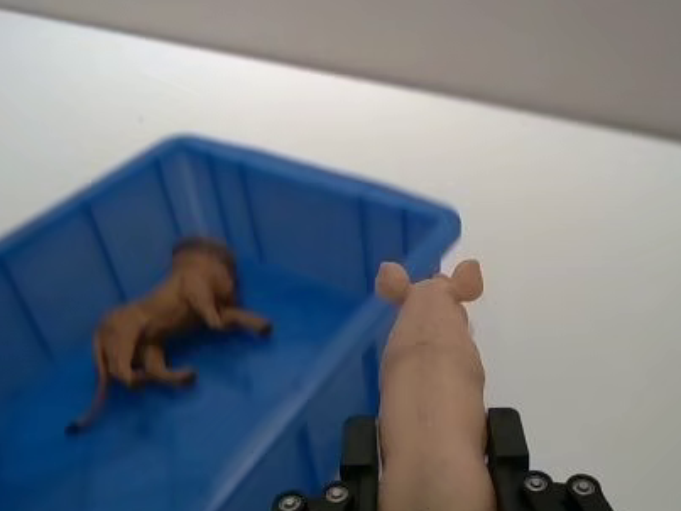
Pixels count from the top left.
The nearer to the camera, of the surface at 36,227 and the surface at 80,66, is the surface at 36,227.
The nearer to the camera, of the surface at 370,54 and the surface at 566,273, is the surface at 566,273.
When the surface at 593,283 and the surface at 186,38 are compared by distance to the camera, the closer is the surface at 593,283.
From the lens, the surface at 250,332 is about 0.348 m away.
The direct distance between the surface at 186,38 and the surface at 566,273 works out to 0.476 m.
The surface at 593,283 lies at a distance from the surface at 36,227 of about 0.283 m.
